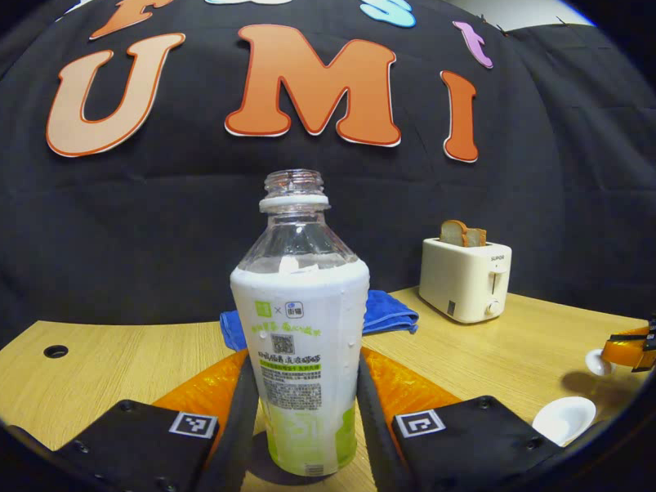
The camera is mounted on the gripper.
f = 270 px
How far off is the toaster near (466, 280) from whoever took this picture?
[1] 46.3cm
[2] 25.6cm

[1] 46.3cm

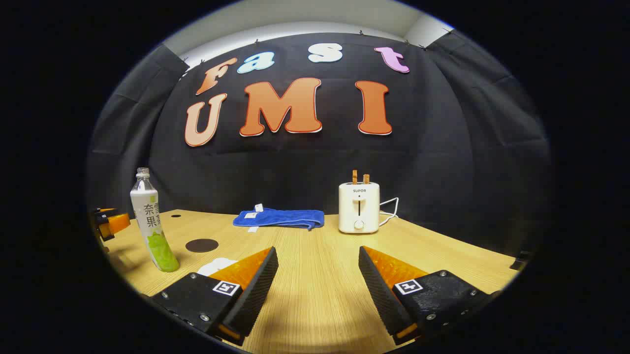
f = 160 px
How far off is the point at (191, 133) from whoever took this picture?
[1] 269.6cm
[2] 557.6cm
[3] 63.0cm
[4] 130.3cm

[3] 63.0cm

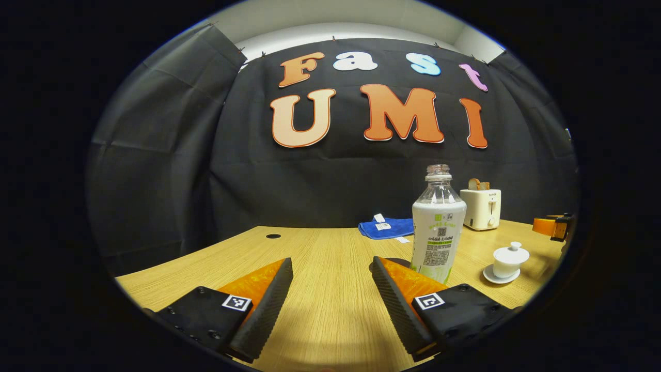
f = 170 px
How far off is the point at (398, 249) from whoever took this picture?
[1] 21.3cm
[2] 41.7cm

[2] 41.7cm

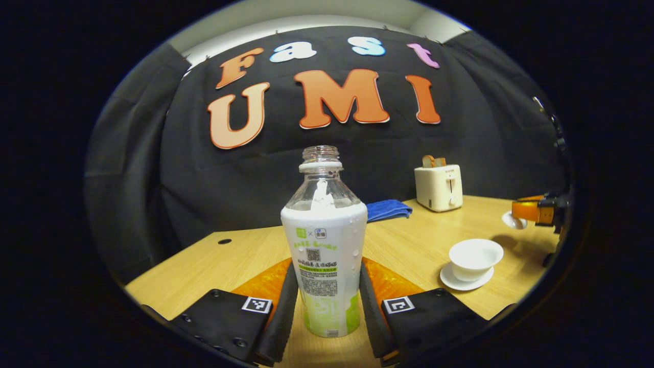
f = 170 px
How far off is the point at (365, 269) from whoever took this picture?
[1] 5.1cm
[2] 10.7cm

[2] 10.7cm

